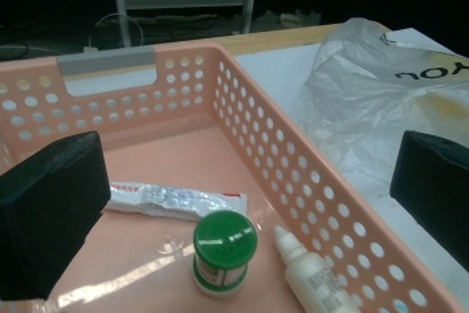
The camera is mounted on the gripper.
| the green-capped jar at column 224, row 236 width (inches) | 1.3 |
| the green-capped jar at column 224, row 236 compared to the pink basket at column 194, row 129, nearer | green-capped jar |
